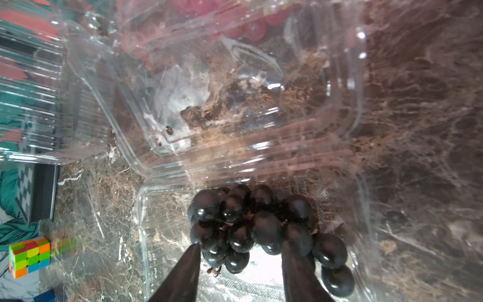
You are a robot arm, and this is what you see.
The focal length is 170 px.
- Should the TCP slide left or right to align with the container at pixel [146, 235]?
[A] right
[B] left
- B
- Tell me the distance between the camera and the container at pixel [146, 235].
[A] 0.064m
[B] 0.240m
[C] 0.466m
[D] 0.124m
- B
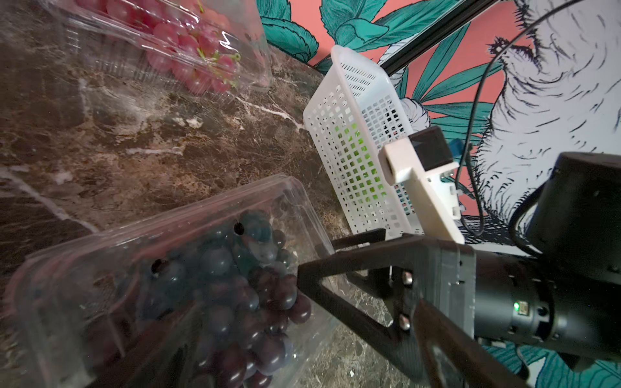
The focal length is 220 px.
- Should the TCP slide left or right to align with the white perforated basket at pixel [356, 150]?
[A] left
[B] right
- B
- Tell me the distance between the camera and the white perforated basket at pixel [356, 150].
[A] 0.306m
[B] 0.488m
- A
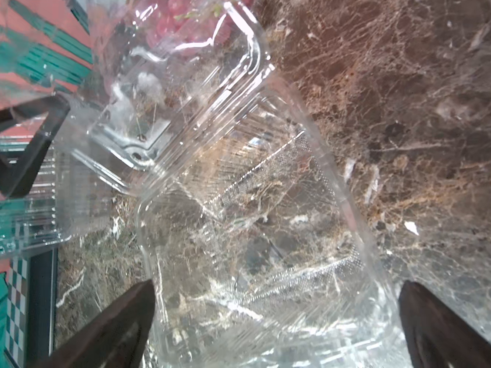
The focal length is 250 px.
- Should the TCP slide left or right to align with the empty box at pixel [260, 231]?
[A] left
[B] right
- A
- Tell me the distance between the camera and the empty box at pixel [260, 231].
[A] 0.398m
[B] 0.208m
[C] 0.761m
- B
